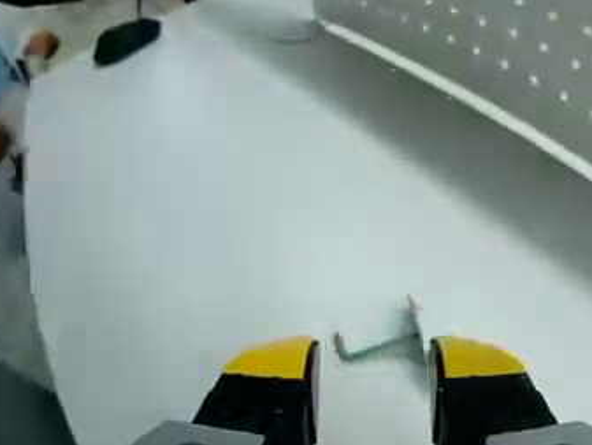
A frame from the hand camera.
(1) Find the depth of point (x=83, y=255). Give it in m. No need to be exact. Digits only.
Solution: 0.23
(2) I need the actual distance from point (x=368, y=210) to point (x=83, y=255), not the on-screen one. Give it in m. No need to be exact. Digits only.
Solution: 0.19
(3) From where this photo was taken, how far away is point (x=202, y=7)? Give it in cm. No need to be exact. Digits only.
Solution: 47
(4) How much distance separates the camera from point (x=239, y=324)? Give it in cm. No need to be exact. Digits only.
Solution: 19
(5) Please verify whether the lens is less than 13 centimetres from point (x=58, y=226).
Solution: no
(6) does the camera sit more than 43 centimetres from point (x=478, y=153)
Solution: no
